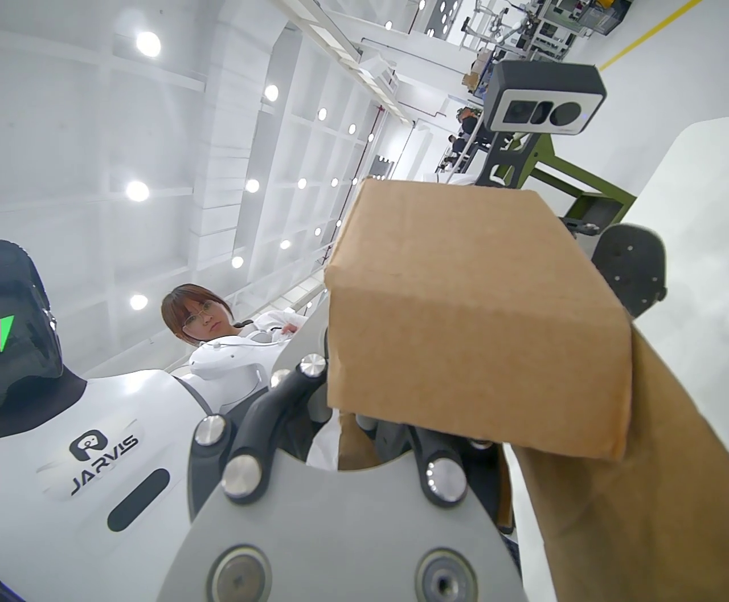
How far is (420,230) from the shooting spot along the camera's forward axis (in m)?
0.09

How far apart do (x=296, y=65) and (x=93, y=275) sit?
3959 mm

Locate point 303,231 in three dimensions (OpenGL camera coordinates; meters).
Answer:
(-1.197, 1.266, -5.982)

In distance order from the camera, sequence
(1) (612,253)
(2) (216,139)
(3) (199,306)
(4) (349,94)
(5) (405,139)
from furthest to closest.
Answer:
(5) (405,139)
(4) (349,94)
(2) (216,139)
(3) (199,306)
(1) (612,253)

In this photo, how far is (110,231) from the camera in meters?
3.08

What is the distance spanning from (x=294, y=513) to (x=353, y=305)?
0.151 feet

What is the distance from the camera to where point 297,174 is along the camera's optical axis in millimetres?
4972

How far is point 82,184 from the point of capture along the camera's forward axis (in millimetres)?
2671

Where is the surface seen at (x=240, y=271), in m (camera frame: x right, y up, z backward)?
(-2.153, 0.315, -4.983)

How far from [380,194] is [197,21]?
4412 millimetres

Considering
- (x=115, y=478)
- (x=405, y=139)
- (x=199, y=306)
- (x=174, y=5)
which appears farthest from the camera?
(x=405, y=139)

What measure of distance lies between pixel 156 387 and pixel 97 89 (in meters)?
3.72

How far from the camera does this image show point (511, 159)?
22.5cm

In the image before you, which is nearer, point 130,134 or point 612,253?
point 612,253

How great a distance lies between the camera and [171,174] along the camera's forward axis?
3.42 metres

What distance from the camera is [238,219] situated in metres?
4.58

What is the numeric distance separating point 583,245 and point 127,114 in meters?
4.12

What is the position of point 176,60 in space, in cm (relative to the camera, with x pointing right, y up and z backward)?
(-203.7, 257.7, -285.1)

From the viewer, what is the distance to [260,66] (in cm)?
349.7

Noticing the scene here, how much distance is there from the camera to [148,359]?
3.95m

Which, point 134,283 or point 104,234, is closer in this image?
point 104,234

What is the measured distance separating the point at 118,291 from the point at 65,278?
0.59m

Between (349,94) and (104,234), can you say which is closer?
(104,234)
